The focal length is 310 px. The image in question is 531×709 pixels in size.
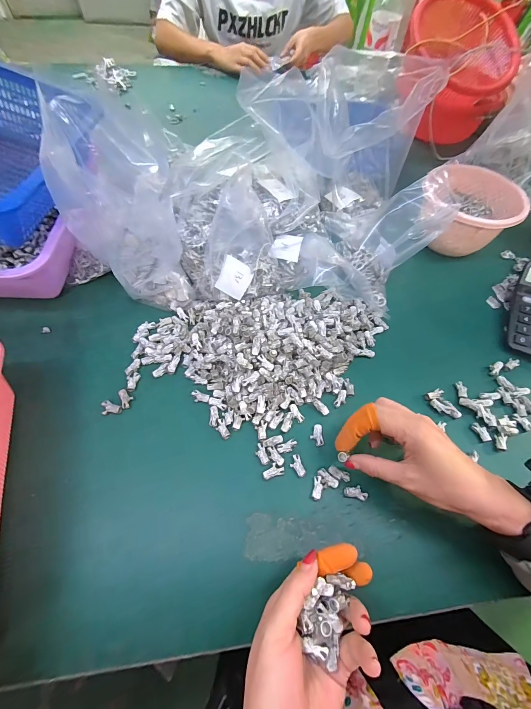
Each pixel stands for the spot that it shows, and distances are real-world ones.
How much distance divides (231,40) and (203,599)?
1.348m

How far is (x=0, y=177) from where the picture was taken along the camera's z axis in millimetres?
413

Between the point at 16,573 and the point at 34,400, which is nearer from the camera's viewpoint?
the point at 16,573

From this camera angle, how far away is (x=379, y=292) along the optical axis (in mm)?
449

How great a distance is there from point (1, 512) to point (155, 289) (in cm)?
28.9

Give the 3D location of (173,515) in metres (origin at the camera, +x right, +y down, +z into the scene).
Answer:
(-0.088, 0.154, 0.294)

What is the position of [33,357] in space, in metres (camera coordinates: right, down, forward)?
(-0.285, 0.004, 0.377)

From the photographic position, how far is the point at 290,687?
0.191 meters

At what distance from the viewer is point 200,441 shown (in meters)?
0.332

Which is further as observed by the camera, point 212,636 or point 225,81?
point 225,81

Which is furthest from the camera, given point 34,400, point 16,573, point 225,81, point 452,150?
point 225,81

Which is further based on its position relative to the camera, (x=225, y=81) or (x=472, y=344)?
(x=225, y=81)

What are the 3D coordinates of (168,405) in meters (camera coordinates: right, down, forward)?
(-0.112, 0.059, 0.353)

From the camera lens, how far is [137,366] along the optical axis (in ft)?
1.228

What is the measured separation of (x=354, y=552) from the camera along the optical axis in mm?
242

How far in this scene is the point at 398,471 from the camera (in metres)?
0.269

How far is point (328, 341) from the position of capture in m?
0.367

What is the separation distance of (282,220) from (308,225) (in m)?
0.044

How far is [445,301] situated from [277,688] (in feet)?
1.571

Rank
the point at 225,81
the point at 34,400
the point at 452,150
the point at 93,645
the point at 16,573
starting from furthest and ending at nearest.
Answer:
the point at 225,81
the point at 452,150
the point at 34,400
the point at 16,573
the point at 93,645

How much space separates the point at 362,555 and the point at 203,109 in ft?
3.030

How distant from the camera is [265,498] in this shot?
0.308 metres

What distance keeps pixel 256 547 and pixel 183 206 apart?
0.432 m
